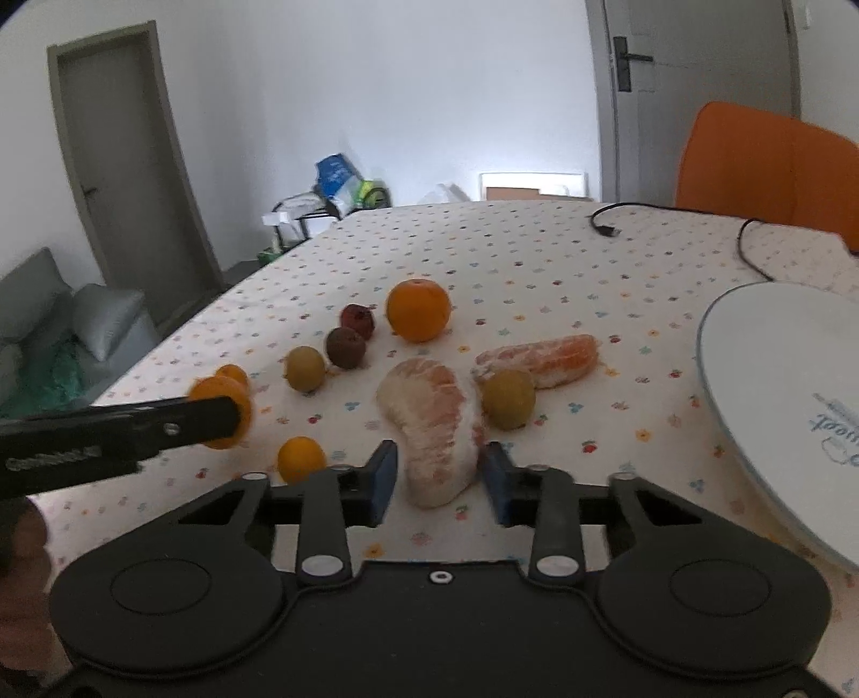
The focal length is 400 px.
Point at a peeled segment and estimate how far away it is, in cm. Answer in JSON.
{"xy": [422, 396], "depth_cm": 19.1}
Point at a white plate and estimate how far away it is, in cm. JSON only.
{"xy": [777, 347], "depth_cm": 17.5}
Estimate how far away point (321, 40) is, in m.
1.409
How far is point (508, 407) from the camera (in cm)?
18.0
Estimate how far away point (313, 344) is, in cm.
27.7
